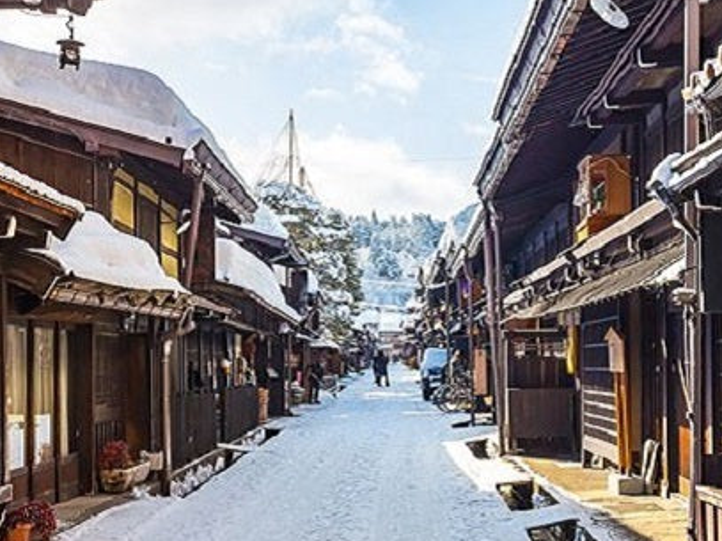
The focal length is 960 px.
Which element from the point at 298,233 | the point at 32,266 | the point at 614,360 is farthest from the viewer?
the point at 298,233

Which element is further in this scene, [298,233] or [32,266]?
[298,233]

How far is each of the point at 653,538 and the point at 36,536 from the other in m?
6.50

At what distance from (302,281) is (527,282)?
2299cm

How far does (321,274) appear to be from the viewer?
179 ft

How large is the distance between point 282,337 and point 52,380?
22.5 meters

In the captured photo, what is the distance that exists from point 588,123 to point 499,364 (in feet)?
22.9

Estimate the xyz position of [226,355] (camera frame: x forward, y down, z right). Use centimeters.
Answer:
(2390, 212, -334)

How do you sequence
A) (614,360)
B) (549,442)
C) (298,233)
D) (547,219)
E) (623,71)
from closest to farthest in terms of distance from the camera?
(623,71)
(614,360)
(549,442)
(547,219)
(298,233)

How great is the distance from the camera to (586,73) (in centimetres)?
1302

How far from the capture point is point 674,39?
1110 centimetres

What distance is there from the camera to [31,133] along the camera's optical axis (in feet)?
47.0

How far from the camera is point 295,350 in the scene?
45428 mm

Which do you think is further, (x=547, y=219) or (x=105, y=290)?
(x=547, y=219)

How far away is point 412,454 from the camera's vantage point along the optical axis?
19719 millimetres

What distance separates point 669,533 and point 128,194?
407 inches

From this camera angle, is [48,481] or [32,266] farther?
[48,481]

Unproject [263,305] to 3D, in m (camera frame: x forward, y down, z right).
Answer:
(23.60, 0.88, -2.38)

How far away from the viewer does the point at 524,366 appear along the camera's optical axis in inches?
813

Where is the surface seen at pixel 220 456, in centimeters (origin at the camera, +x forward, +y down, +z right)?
(2010, 391, -293)

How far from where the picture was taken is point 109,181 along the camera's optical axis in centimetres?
1488

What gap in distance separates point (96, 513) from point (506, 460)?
8.61 m

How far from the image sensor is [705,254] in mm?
7126
